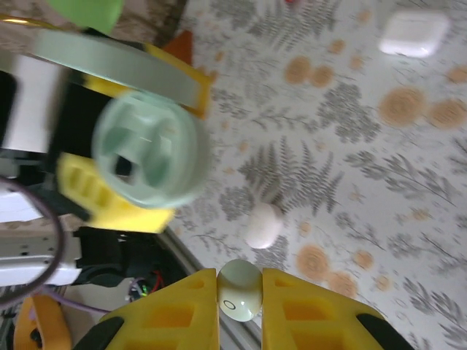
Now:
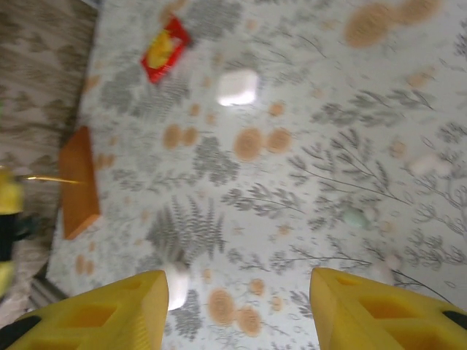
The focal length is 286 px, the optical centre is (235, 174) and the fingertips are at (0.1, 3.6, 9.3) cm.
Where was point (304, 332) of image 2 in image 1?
[408, 322]
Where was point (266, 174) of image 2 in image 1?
[416, 148]
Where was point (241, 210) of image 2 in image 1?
[367, 177]
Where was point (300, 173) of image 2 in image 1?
[465, 161]
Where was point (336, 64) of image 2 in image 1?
out of view
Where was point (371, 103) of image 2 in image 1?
out of view
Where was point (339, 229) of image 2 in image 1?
out of view
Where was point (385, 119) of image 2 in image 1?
out of view
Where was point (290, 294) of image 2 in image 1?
[403, 280]
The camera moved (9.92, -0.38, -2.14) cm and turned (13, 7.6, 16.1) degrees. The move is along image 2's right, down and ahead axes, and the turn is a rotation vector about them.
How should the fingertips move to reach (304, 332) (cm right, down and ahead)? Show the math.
Same point in image 1: (408, 322)
Lens distortion: small
Corrected for the turn = (408, 322) rotated by (-13, -7.6, -16.1) degrees = (422, 343)
Disparity in x = 422 - 304 = 118 px
Pixels from centre = 422 - 235 = 187 px
Depth = (focal length · move right - pixels from centre · move ahead) / disparity = (286 · 9.92 - 187 · (-2.14)) / 118 = (2837.12 - (-400.18)) / 118 = 3237.3 / 118 = 27.4 cm
Right of the camera ≈ 6.7 cm
Down from the camera ≈ 15.3 cm
Offset = (right, down, depth) - fingertips = (6.7, 15.3, 27.4) - (0.1, 3.6, 9.3) = (6.6, 11.7, 18.1) cm
Between the fingers? no
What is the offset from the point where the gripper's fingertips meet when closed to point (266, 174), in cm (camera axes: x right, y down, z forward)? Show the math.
Same point in image 1: (416, 148)
Lens distortion: small
Corrected for the turn = (416, 148) rotated by (-13, -7.6, -16.1) degrees = (361, 172)
Disparity in x = 361 - 266 = 95 px
Pixels from centre = 361 - 235 = 126 px
Depth = (focal length · move right - pixels from centre · move ahead) / disparity = (286 · 9.92 - 126 · (-2.14)) / 95 = (2837.12 - (-269.64)) / 95 = 3106.76 / 95 = 32.7 cm
Right of the camera = (x - centre x) · depth / focal length = (266 - 235) · 32.7 / 286 = 3.5 cm
Down from the camera = (y - centre y) · depth / focal length = (174 - 174) · 32.7 / 286 = 0.0 cm
Offset = (right, down, depth) - fingertips = (3.5, 0.0, 32.7) - (0.1, 3.6, 9.3) = (3.4, -3.6, 23.4) cm
Between the fingers? no
